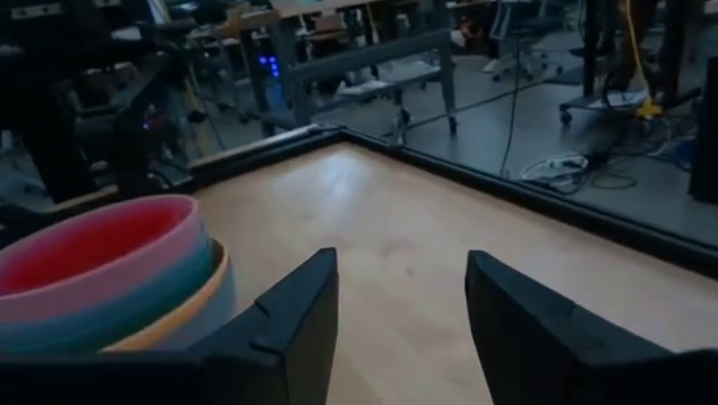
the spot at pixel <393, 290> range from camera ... 37.1 centimeters.
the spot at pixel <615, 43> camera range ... 270.6 centimeters.
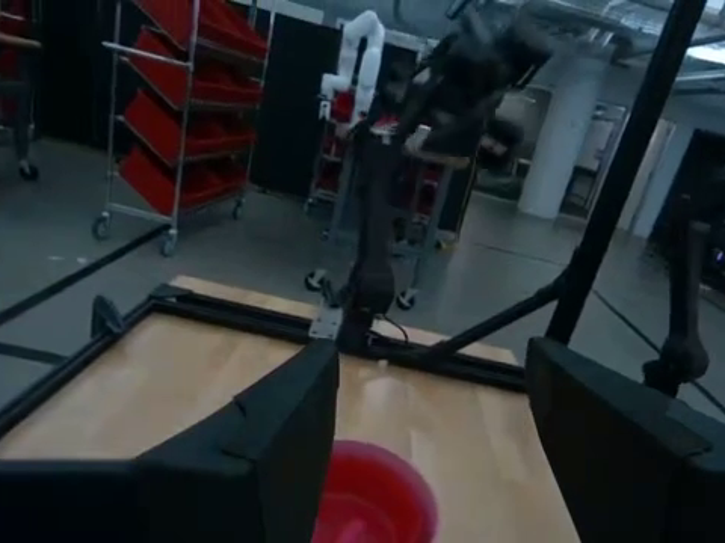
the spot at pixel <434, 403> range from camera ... 81.3 centimeters.
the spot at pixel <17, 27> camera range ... 412.1 centimeters.
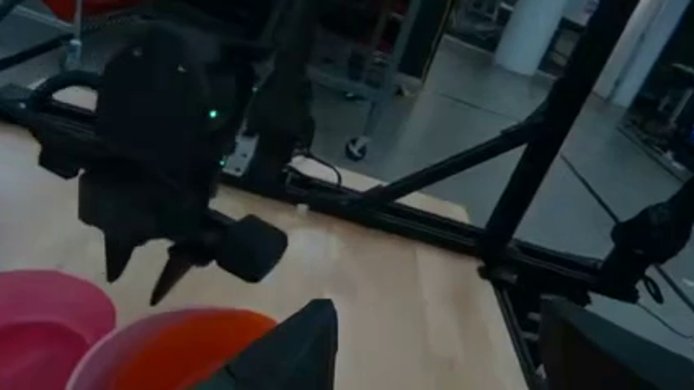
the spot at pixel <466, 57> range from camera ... 559.0 centimeters.
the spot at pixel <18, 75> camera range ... 263.2 centimeters.
